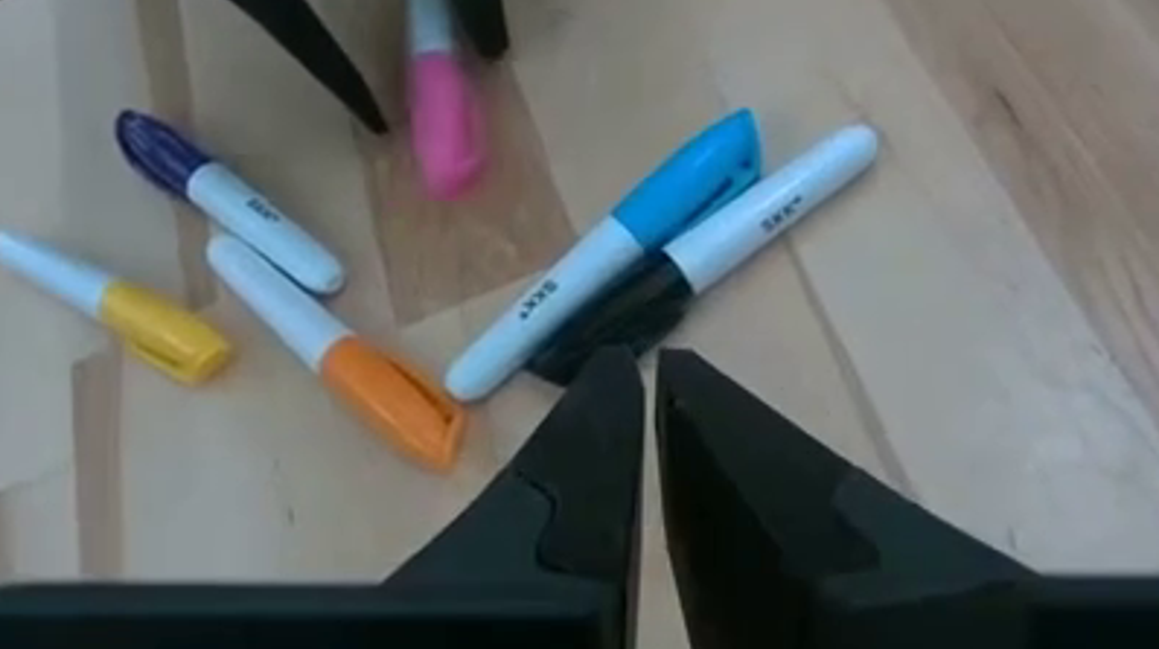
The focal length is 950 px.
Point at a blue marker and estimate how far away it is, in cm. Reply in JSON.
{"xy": [703, 178], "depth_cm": 20.3}
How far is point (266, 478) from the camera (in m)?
0.212
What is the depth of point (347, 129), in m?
0.248
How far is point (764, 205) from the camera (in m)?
0.197
